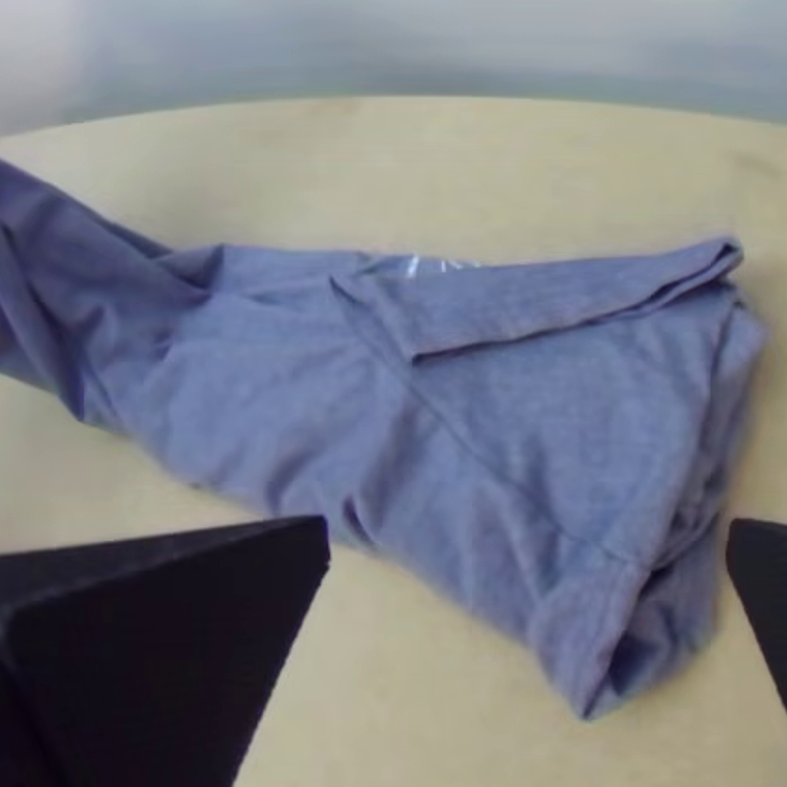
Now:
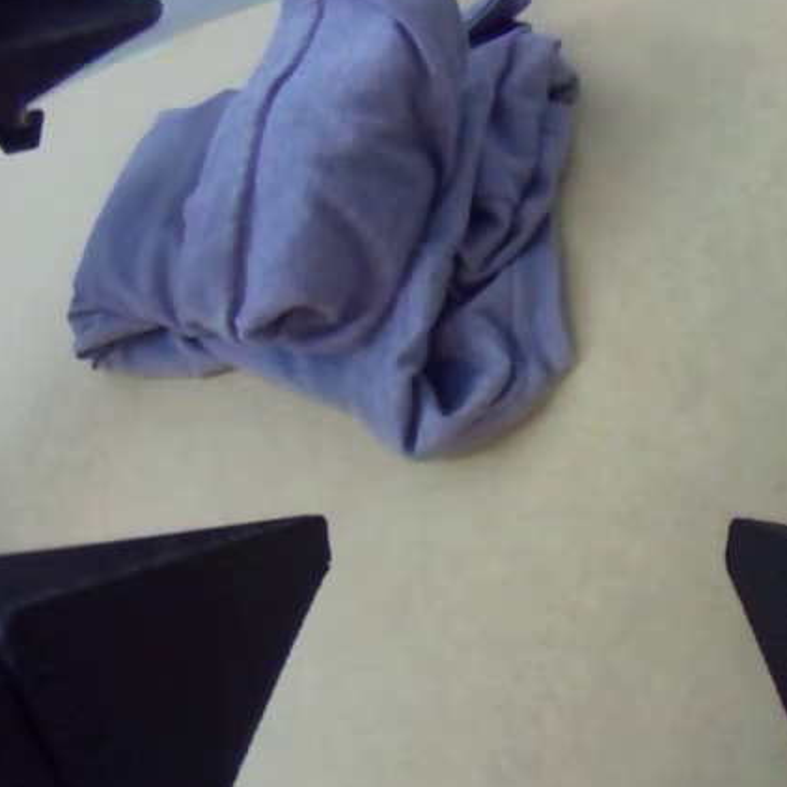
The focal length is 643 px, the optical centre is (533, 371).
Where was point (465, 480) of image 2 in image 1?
[607, 715]
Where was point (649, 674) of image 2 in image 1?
out of view
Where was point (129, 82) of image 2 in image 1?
[270, 141]
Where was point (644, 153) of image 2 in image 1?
out of view
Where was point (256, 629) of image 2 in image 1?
on the gripper
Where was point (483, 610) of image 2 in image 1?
out of view
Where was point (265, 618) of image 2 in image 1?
on the gripper
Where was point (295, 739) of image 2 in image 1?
out of view
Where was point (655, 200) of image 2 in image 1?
out of view
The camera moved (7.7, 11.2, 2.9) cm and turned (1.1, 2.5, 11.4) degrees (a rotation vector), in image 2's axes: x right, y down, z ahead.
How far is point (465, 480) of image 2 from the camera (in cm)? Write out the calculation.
Same point in image 1: (607, 715)
Lens distortion: too large to triangulate
Depth ≈ 22.7 cm
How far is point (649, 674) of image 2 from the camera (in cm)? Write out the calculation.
Same point in image 1: out of view, so can't triangulate
Depth ≈ 18.9 cm
